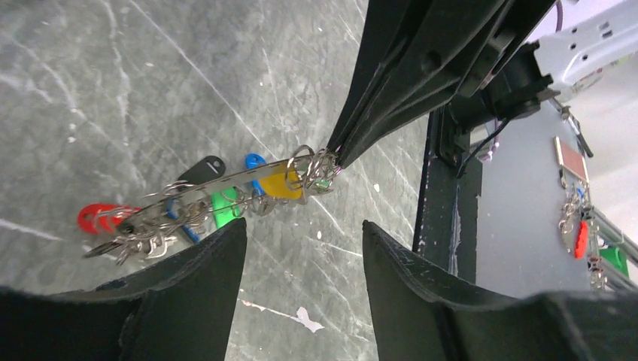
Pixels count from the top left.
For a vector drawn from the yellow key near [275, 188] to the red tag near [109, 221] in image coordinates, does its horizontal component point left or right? left
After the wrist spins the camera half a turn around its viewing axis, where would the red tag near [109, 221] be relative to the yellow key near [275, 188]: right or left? right
